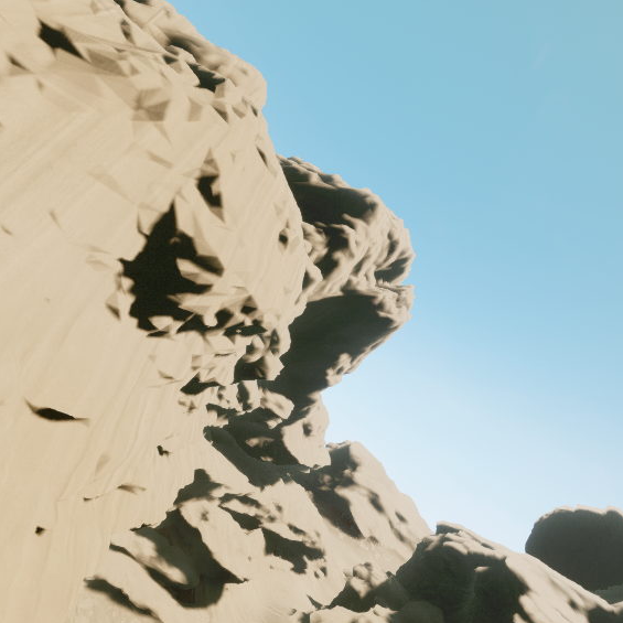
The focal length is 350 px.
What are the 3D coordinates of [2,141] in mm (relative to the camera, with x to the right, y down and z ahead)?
(-6831, -3757, 7938)

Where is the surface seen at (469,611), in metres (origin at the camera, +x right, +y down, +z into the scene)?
(15.24, 28.98, 33.52)

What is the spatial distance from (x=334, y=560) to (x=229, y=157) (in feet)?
241

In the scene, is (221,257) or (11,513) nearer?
(11,513)

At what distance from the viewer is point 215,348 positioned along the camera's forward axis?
1659 cm

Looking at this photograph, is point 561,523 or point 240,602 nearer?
point 240,602

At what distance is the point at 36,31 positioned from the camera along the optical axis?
36.5 feet

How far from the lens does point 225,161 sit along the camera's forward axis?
14.9 m

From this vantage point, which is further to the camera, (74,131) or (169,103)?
(169,103)

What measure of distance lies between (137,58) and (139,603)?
120 feet

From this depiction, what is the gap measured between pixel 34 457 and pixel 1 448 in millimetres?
2388

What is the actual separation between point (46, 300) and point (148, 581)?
3195 cm

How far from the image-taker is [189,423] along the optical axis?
2147 centimetres

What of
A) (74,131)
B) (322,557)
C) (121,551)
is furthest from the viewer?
(322,557)

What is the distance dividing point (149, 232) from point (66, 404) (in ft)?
20.8

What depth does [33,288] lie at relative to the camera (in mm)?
9112

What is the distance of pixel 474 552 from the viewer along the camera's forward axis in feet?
126

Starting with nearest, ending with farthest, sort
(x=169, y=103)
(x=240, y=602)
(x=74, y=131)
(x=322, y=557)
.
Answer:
(x=74, y=131) → (x=169, y=103) → (x=240, y=602) → (x=322, y=557)

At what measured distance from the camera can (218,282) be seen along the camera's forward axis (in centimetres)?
1437

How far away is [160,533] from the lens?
116ft

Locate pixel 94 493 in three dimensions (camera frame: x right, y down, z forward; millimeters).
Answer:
(-6756, 5660, 10974)

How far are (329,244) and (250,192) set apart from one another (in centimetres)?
1922

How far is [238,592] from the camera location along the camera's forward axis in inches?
1446
